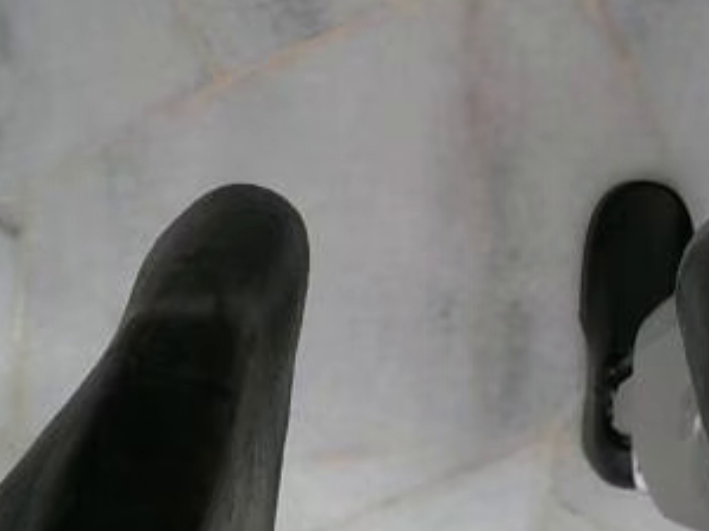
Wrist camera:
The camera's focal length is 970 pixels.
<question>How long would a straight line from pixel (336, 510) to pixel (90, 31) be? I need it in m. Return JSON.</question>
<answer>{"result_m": 0.368}</answer>
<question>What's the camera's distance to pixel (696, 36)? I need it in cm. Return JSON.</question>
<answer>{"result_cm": 58.9}</answer>
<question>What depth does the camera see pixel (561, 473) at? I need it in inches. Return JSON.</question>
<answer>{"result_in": 25.1}</answer>
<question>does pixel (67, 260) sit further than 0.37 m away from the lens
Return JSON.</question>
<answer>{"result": true}</answer>
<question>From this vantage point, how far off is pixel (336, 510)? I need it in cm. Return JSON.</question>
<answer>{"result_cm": 66.9}</answer>
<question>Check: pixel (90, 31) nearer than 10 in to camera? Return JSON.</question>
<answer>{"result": false}</answer>
